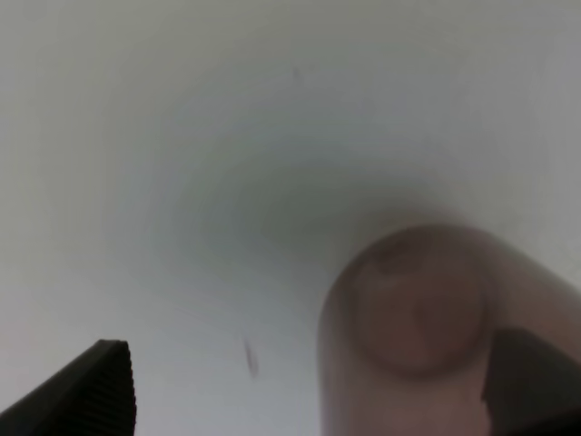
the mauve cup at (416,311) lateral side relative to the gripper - Right
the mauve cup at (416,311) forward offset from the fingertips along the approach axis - 4.8 cm
